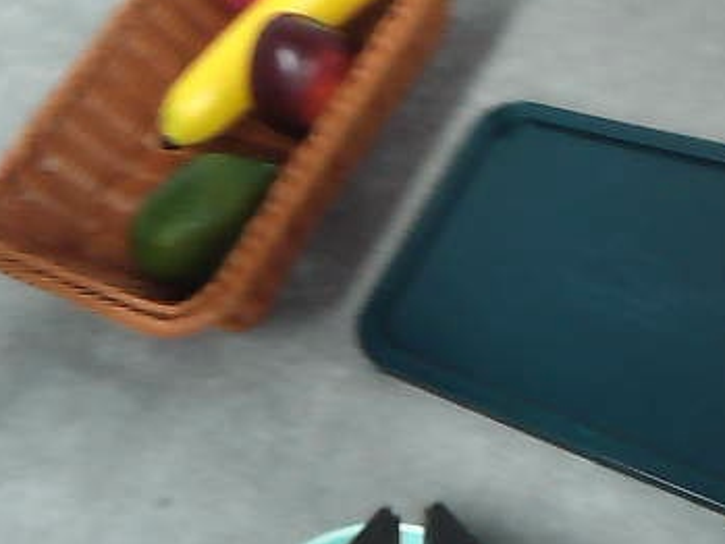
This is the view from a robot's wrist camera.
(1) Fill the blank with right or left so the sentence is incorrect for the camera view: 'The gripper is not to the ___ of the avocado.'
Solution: Right
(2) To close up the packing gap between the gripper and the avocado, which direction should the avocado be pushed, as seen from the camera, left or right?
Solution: Right
